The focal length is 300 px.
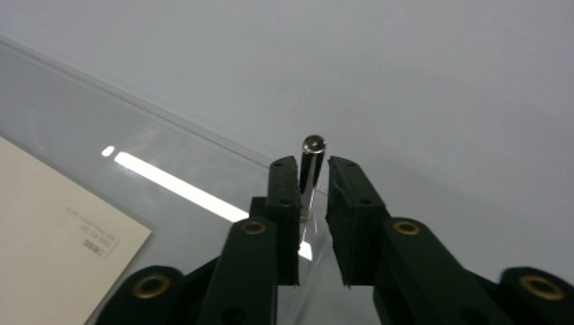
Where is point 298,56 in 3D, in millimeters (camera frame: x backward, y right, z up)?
(-176, 7, 64)

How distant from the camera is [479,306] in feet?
0.154

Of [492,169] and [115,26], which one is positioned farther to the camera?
[115,26]

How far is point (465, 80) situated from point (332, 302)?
143 mm

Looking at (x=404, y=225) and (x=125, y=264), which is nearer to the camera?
(x=404, y=225)

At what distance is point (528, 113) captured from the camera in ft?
0.522

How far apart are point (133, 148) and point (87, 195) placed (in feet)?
0.099

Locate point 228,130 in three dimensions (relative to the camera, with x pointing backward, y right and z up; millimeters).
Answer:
(-153, -30, 16)

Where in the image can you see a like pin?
[312,155]

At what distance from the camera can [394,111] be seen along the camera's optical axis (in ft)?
0.522

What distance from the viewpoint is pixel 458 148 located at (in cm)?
14.9

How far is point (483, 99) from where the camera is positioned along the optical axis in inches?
6.43

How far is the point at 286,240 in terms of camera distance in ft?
0.238

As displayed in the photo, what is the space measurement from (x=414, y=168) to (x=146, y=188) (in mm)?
130

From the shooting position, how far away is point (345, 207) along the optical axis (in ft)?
0.257

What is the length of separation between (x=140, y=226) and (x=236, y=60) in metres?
0.106

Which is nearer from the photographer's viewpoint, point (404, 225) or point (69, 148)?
point (404, 225)

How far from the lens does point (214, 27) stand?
0.614 feet
